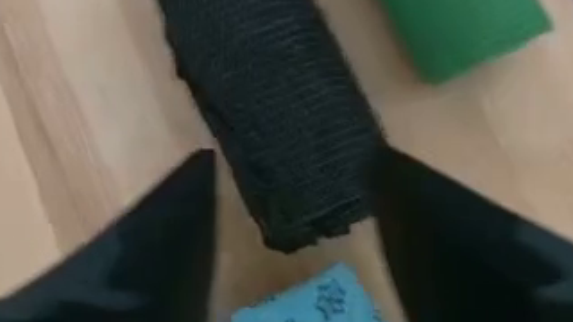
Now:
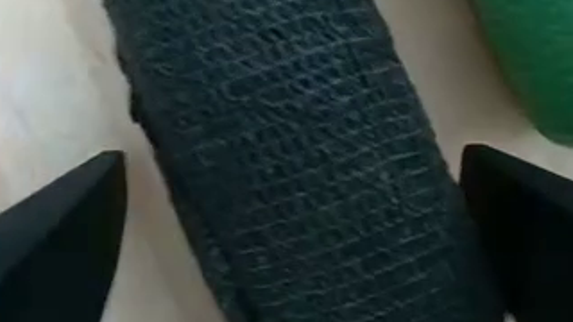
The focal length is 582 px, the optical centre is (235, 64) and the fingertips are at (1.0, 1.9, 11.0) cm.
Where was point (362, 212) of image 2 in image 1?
[313, 107]
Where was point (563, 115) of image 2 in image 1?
[429, 67]
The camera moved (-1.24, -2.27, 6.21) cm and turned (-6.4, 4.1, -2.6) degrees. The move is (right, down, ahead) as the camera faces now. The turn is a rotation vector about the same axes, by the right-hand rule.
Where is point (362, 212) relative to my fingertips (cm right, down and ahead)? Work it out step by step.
Same point in image 1: (313, 107)
Lens distortion: small
Without the rotation = (313, 107) rotated by (6.4, -4.1, 2.6) degrees = (270, 44)
Shift in y = 44 - 212 = -168 px
Pixels from centre = 44 - 64 = -20 px
Depth = (focal length * move down - pixels from centre * move ahead) / shift = (582 * (-2.27) - (-20) * 6.21) / (-168) = (-1321.14 - (-124.2)) / (-168) = -1196.94 / (-168) = 7.1 cm
Right of the camera = (x - centre x) * depth / focal length = (362 - 235) * 7.1 / 582 = 1.5 cm
Down from the camera = (y - centre y) * depth / focal length = (212 - 64) * 7.1 / 582 = 1.8 cm
Offset = (right, down, depth) - fingertips = (1.5, 1.8, 7.1) - (1.0, 1.9, 11.0) = (0.5, -0.1, -3.9) cm
Between the fingers? maybe
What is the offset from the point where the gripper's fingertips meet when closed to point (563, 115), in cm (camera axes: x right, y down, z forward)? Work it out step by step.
Same point in image 1: (429, 67)
Lens distortion: small
Without the rotation = (429, 67) rotated by (6.4, -4.1, 2.6) degrees = (386, 10)
Shift in x = 386 - 563 = -177 px
Pixels from centre = 386 - 235 = 151 px
Depth = (focal length * move right - pixels from centre * move ahead) / shift = (582 * (-1.24) - 151 * 6.21) / (-177) = (-721.68 - 937.71) / (-177) = -1659.39 / (-177) = 9.4 cm
Right of the camera = (x - centre x) * depth / focal length = (563 - 235) * 9.4 / 582 = 5.3 cm
Down from the camera = (y - centre y) * depth / focal length = (115 - 64) * 9.4 / 582 = 0.8 cm
Offset = (right, down, depth) - fingertips = (5.3, 0.8, 9.4) - (1.0, 1.9, 11.0) = (4.3, -1.1, -1.6) cm
Between the fingers? maybe
